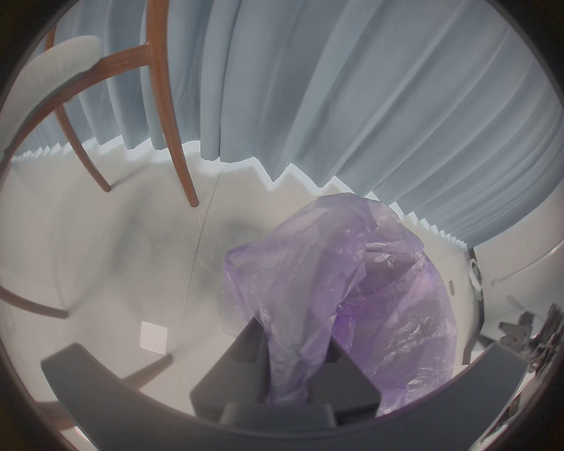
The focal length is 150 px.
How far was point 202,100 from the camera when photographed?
0.29 m

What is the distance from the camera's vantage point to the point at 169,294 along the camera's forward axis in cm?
29.9

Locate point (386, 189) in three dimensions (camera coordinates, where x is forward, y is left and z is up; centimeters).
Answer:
(61.5, -48.6, 16.9)

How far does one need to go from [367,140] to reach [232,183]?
502 mm

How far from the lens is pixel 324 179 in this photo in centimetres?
55.4

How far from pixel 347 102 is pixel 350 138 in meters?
0.11

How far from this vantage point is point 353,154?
1.726ft

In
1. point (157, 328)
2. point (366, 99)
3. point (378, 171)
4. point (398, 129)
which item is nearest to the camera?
point (157, 328)

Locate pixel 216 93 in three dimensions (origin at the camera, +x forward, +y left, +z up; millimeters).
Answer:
(280, 157, 323)

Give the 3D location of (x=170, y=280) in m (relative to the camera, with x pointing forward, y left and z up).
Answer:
(0.314, 0.274, -0.135)

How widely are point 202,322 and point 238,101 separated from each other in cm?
54.9

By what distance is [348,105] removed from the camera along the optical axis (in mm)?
335

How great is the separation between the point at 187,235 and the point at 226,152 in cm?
28.7

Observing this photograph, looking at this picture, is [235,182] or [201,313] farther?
[235,182]

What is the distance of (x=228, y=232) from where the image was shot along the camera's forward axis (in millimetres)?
417

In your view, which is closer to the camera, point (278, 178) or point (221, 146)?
point (221, 146)

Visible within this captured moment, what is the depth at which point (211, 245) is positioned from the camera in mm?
386

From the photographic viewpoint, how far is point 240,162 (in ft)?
1.79

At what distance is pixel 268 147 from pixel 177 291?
0.49m

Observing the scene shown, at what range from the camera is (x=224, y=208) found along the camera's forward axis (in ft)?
1.46

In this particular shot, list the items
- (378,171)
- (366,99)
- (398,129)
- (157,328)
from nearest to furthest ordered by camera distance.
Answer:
(157,328)
(366,99)
(398,129)
(378,171)

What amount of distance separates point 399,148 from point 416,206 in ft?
1.46

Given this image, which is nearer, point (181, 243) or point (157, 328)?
point (157, 328)
